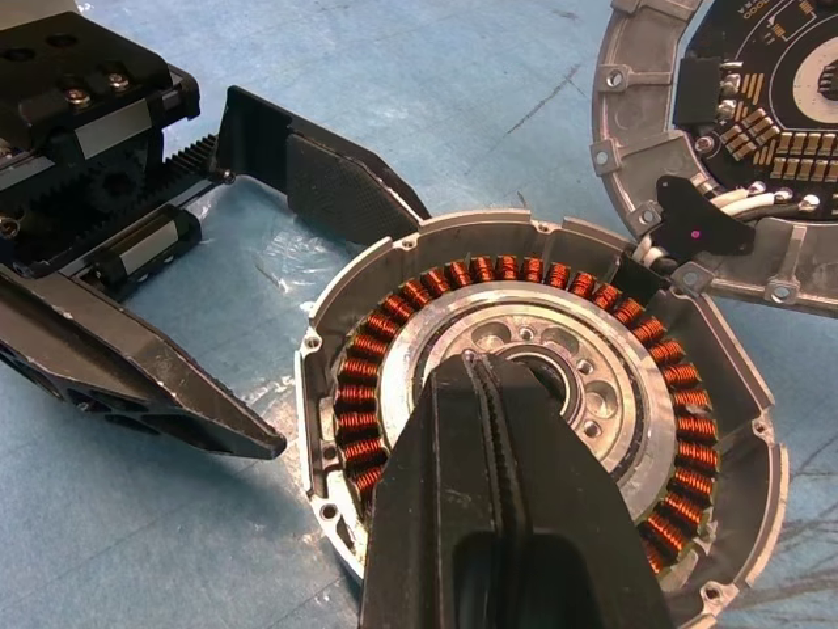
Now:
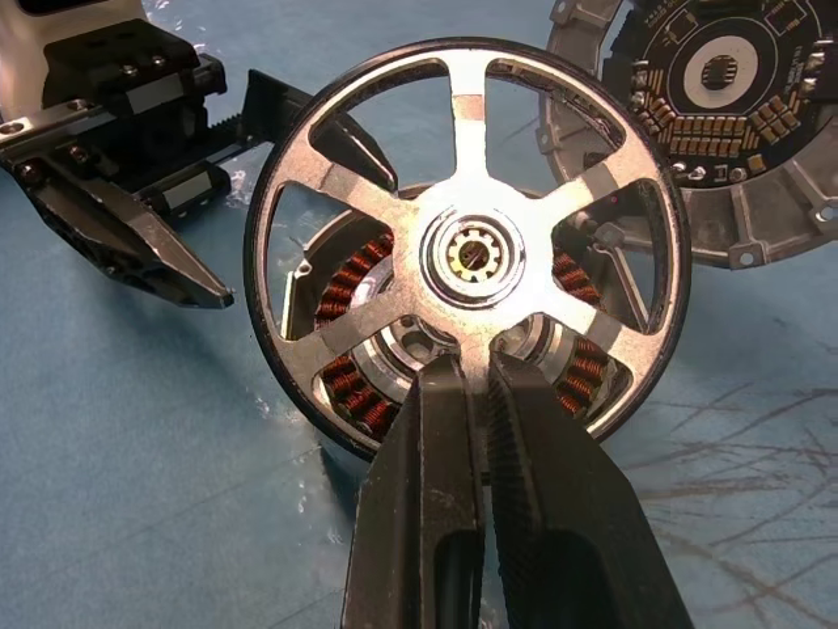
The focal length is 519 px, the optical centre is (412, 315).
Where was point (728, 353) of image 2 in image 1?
[802, 400]
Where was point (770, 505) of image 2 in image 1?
out of view
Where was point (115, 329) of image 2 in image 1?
[34, 421]
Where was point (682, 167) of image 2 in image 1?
[787, 195]
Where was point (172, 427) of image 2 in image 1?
[132, 565]
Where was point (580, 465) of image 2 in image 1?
on the gripper
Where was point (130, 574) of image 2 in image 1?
out of view
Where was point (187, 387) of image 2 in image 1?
[148, 500]
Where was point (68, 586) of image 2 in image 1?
out of view
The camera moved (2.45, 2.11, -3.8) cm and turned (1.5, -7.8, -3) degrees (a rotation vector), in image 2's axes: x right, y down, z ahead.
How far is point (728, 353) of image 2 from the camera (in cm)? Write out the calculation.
Match in image 1: (802, 400)
Lens distortion: small
Without the rotation = (802, 400) rotated by (-1.5, 7.8, 3) degrees = (922, 451)
Disparity in x = 922 − 728 = 194 px
Pixels from centre = 922 − 412 = 510 px
Depth = (focal length × move right − pixels from centre × move ahead) ÷ disparity = (519 × 2.45 − 510 × (-3.8)) ÷ 194 = (1271.55 − (-1938)) ÷ 194 = 3209.55 ÷ 194 = 16.5 cm
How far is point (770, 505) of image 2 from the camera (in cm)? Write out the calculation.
Match in image 1: out of view, so can't triangulate
Estimated depth ≈ 13.6 cm
